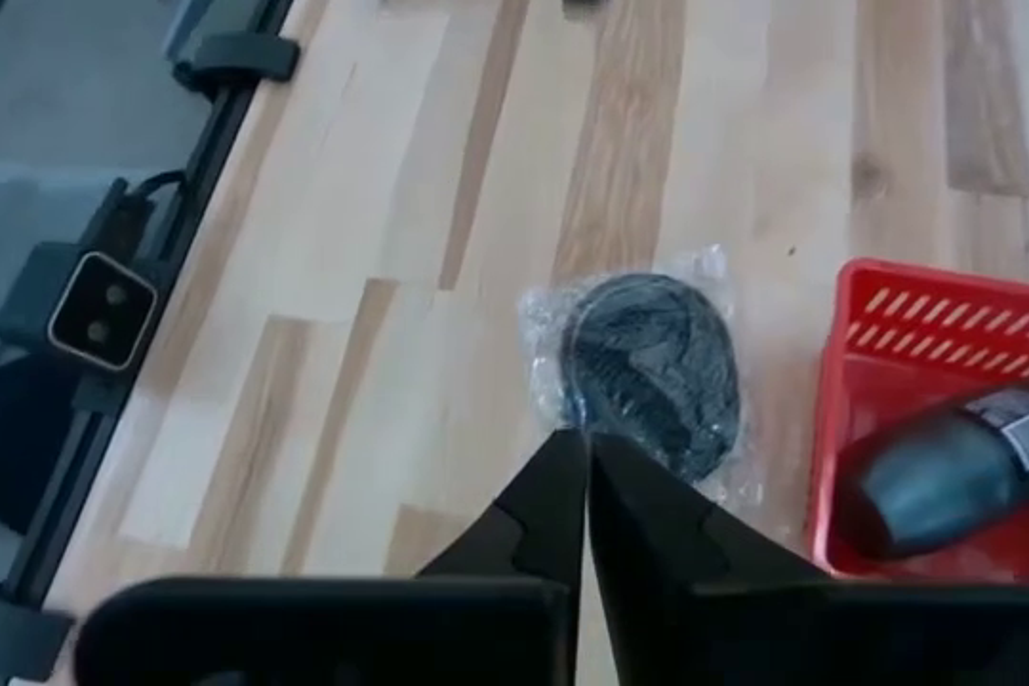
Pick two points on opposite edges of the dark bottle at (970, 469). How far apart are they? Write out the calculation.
Actual size ≈ 4.1 cm
Edge pixels: (943, 407), (994, 522)
Size in pixels = √((994 − 943)² + (522 − 407)²) = 126 px
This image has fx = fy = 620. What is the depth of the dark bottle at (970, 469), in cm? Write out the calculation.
Depth = focal length × actual size ÷ size in pixels = 620 × 4.1 ÷ 126 = 20.2 cm
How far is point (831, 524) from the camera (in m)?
0.219
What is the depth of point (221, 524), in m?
0.266
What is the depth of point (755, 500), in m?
0.251
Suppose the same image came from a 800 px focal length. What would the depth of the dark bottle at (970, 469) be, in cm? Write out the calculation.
Depth = focal length × actual size ÷ size in pixels = 800 × 4.1 ÷ 126 = 26.0 cm
